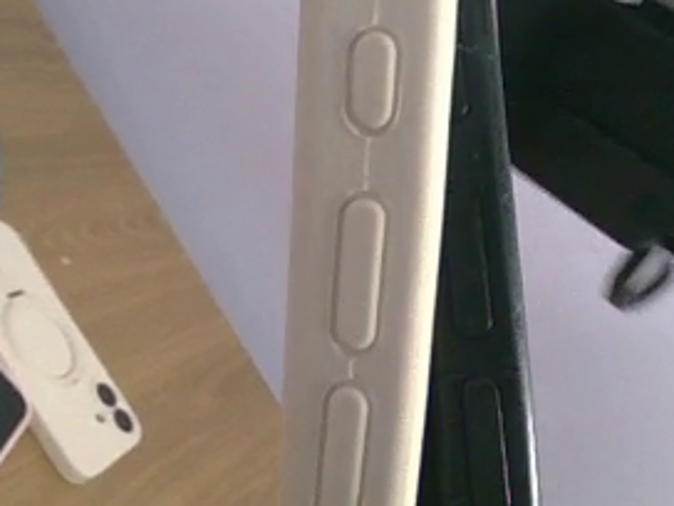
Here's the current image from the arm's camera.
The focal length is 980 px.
How far from the camera would you say pixel x=511, y=442 is?
I'd say 8.6 centimetres.
pixel x=16, y=152 further than 100 centimetres from cam
nope
the camera and pixel x=144, y=78 more than 100 centimetres apart?
nope
How far does the camera sit from pixel x=424, y=105?
Roughly 7.0 centimetres from the viewpoint.
